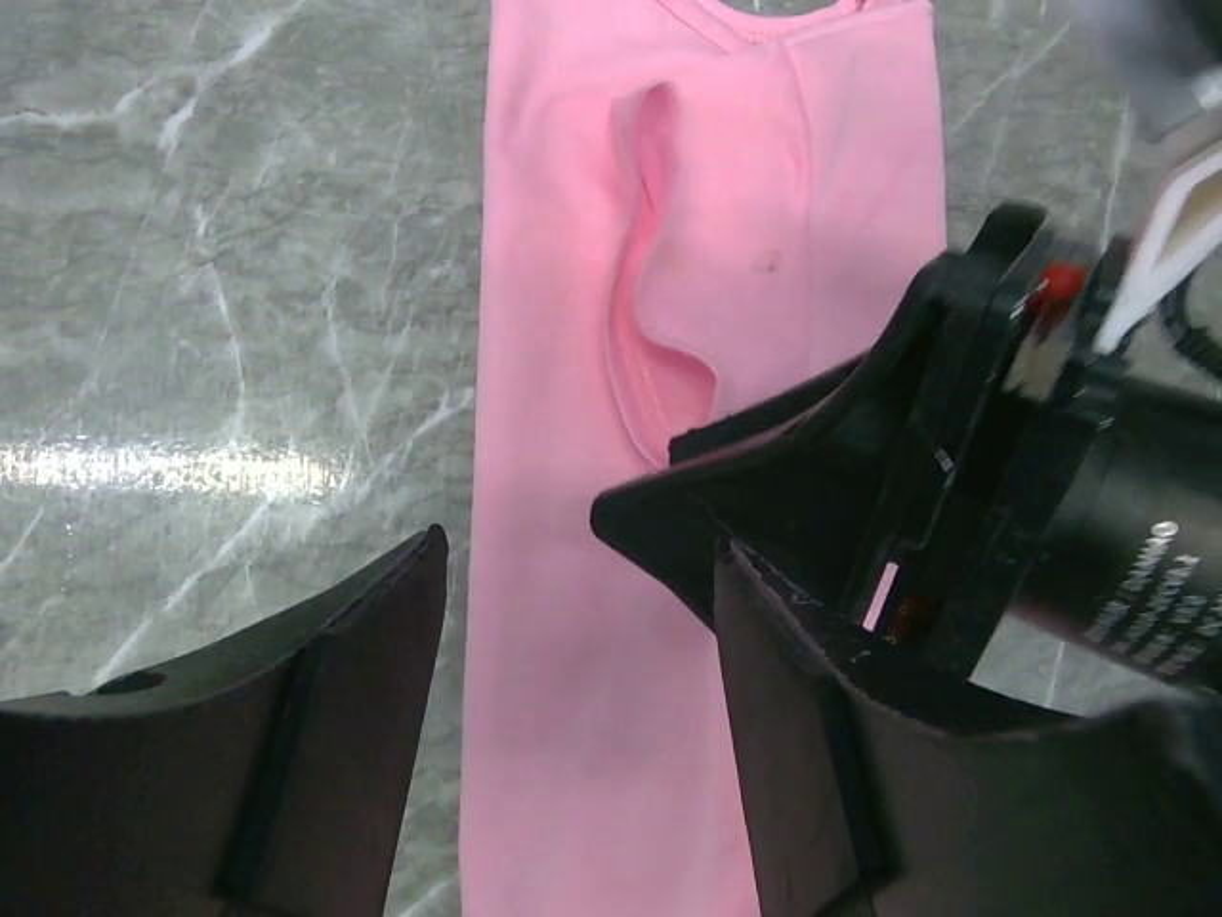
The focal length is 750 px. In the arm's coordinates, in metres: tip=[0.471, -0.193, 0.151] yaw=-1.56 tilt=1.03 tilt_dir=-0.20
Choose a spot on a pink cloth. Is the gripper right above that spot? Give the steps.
Pink cloth: pixel (715, 218)
Where the gripper would land: (476, 548)
Gap right in the picture ≈ 0.091 m
Gap up in the picture ≈ 0.135 m
Picture right, in the arm's axes = (cos(yaw), sin(yaw)) = (cos(-1.56), sin(-1.56)) = (0.011, -1.000)
Picture up, in the arm's axes = (-sin(yaw), cos(yaw)) = (1.000, 0.011)
Move = gap right × picture right + gap up × picture up = 0.091 × (0.011, -1.000) + 0.135 × (1.000, 0.011) = (0.136, -0.090) m
Goal = tip + move = (0.471, -0.193) + (0.136, -0.090) = (0.607, -0.283) m
Distance to move = √(0.136² + (-0.090)²) = 0.163 m
Lined up (within 0.02 m)? 0.163 ≥ 0.02, so no
